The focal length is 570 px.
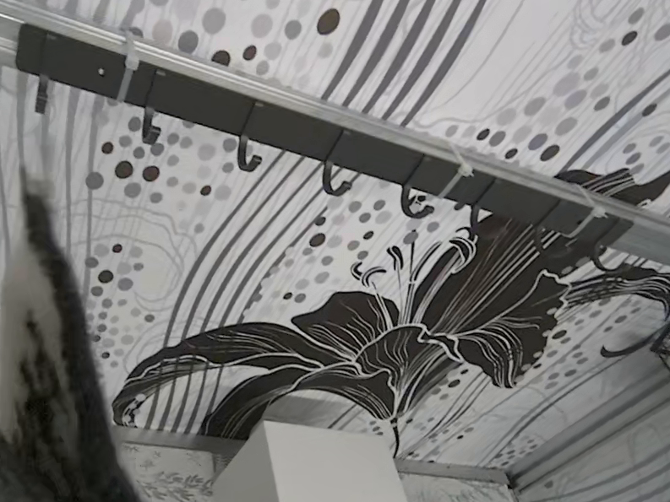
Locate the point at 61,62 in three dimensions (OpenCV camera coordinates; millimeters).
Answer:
(-176, -116, 354)

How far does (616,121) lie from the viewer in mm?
524

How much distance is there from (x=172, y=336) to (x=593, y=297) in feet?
1.399

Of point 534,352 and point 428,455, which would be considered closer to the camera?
point 534,352

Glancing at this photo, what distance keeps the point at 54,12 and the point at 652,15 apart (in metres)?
0.392

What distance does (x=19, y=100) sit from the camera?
1.230 ft

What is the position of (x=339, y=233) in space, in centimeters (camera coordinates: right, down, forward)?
(-0.1, -1.2, 52.9)

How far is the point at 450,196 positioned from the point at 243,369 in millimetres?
266

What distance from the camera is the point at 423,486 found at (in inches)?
33.53

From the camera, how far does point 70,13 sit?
34.9cm

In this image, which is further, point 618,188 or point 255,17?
point 618,188

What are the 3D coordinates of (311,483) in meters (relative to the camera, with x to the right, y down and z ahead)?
(-0.024, 0.218, 0.565)

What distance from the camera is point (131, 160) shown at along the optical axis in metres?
0.428

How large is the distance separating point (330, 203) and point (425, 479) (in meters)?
0.515

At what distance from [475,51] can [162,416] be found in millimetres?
467

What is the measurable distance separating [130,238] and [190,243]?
0.174 ft

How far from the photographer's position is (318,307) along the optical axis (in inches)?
23.14

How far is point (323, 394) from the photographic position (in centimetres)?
68.6

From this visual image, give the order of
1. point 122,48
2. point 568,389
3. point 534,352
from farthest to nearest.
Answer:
point 568,389 → point 534,352 → point 122,48

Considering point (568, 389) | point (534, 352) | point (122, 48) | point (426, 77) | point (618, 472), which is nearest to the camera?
point (122, 48)

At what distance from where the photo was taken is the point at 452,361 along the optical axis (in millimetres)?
696

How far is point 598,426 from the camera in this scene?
85.0 centimetres
